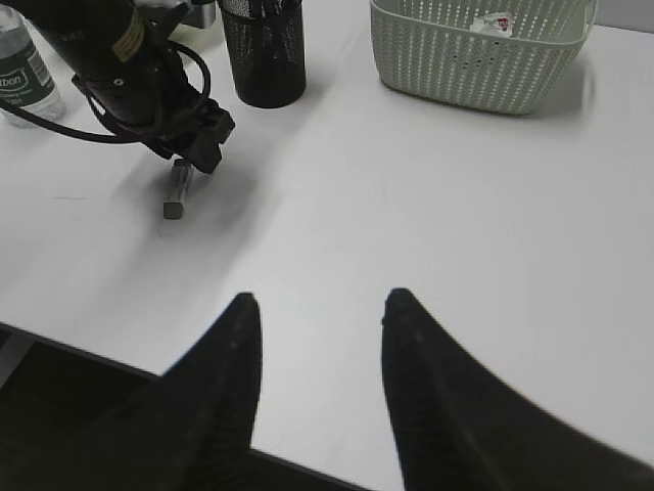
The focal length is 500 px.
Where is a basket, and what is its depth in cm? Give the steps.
Location: (430, 56)
Endpoints: (375, 57), (574, 57)
Span in pixels = 574 − 375 = 199 px
Physical span ≈ 18.0 cm
Depth = focal length × physical span / span in pixels = 500 × 18.0 / 199 = 45.2 cm
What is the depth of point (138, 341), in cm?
35.7
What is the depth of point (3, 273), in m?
0.393
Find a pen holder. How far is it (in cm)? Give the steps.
Location: (264, 33)
Endpoints: (230, 55), (303, 51)
Span in pixels = √((303 − 230)² + (55 − 51)²) = 73 px
Physical span ≈ 7.1 cm
Depth = focal length × physical span / span in pixels = 500 × 7.1 / 73 = 48.6 cm
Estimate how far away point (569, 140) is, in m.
0.475
